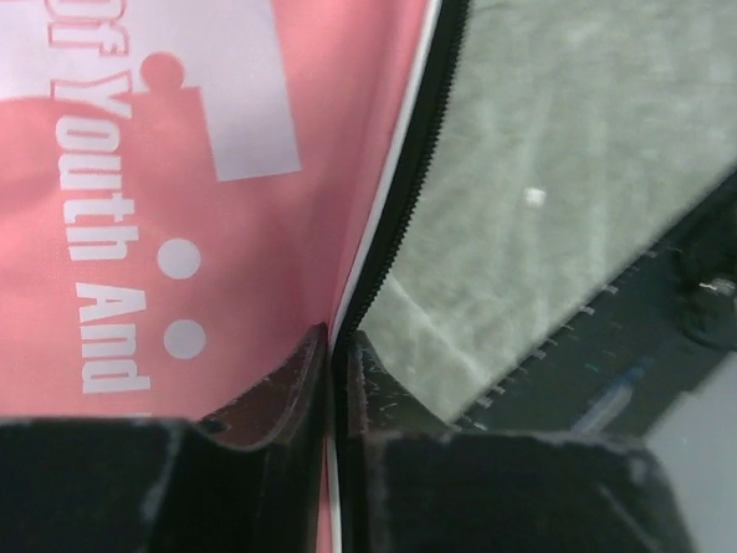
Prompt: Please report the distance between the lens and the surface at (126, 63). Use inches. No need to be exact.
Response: About 7 inches.

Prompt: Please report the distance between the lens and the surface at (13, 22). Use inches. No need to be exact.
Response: About 6 inches.

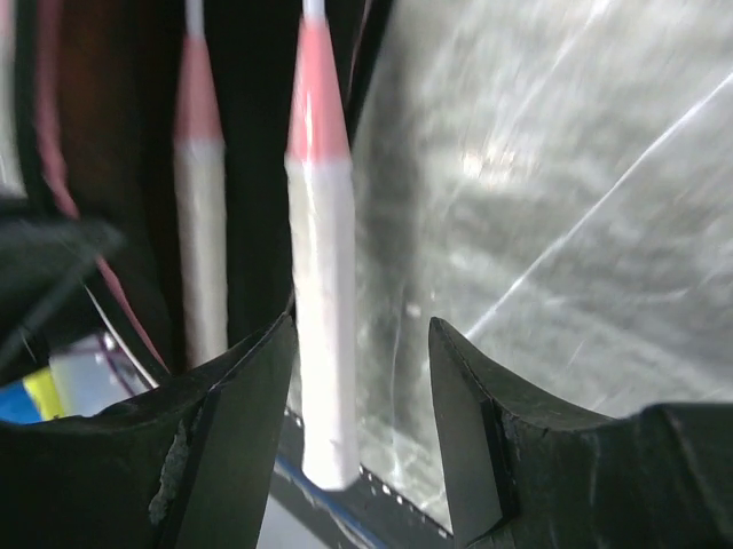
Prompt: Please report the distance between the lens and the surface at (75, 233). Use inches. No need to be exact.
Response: About 6 inches.

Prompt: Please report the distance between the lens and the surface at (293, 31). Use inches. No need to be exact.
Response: About 7 inches.

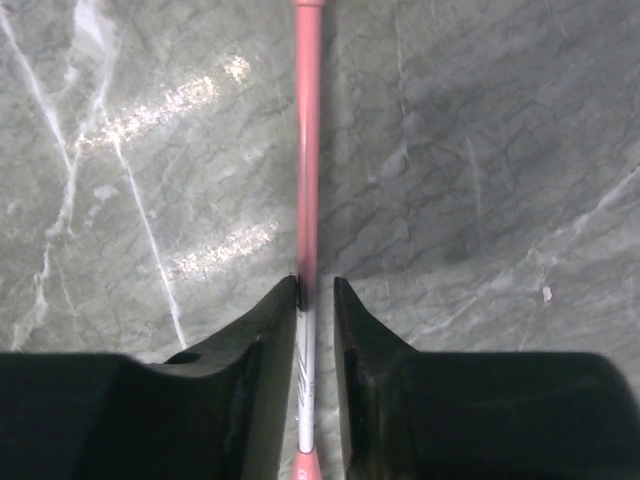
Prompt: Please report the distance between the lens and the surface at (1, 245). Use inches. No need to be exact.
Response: About 6 inches.

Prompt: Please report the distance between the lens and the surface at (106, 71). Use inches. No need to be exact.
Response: About 5 inches.

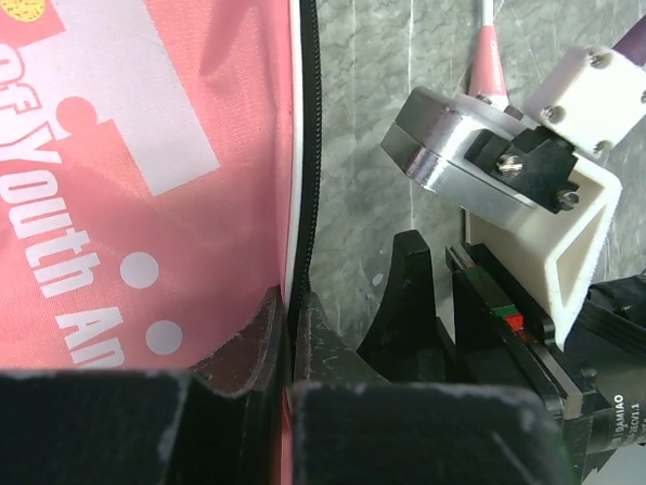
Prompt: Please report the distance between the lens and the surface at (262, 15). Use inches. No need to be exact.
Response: About 7 inches.

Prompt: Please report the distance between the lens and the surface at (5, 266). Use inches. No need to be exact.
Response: About 6 inches.

